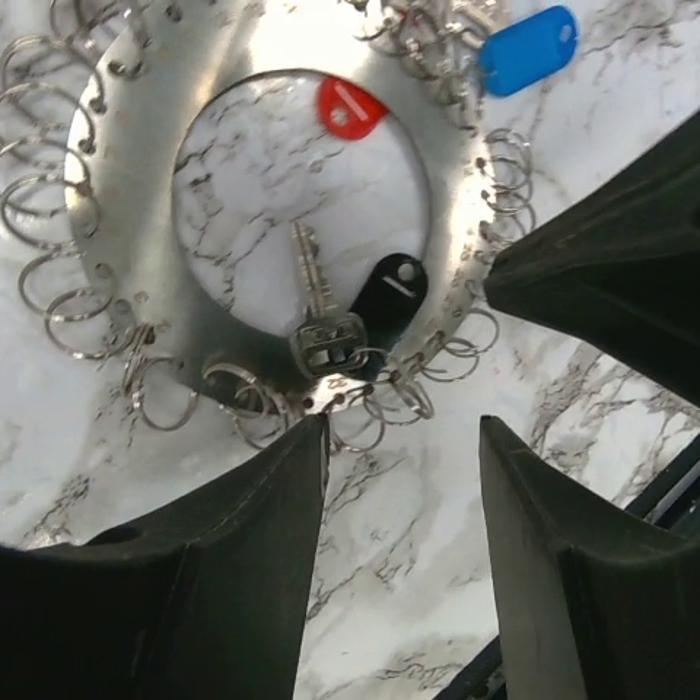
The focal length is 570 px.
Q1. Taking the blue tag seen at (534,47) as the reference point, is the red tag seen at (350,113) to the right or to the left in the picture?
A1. left

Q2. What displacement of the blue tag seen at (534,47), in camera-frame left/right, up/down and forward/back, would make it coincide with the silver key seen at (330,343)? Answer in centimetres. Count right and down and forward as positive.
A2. (-7.4, +11.2, -1.7)

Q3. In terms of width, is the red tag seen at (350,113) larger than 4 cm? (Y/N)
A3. N

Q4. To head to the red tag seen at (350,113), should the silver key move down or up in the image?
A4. up

